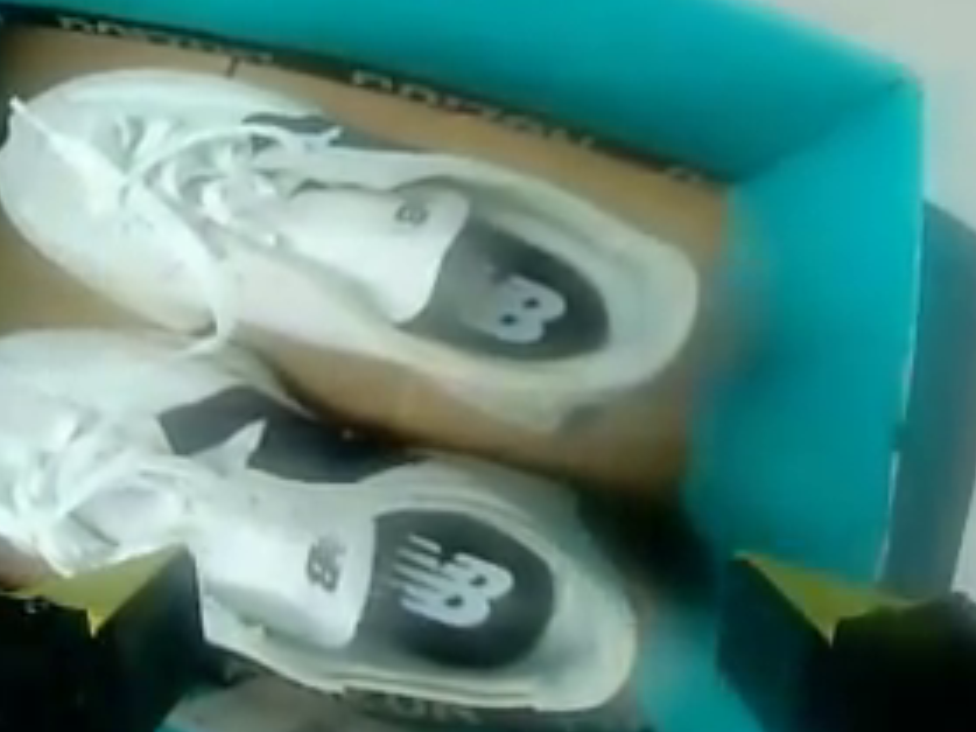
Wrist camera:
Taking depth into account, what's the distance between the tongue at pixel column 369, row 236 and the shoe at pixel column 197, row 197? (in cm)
They're about 6.1 centimetres apart.
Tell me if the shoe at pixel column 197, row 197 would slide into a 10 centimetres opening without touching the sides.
Yes
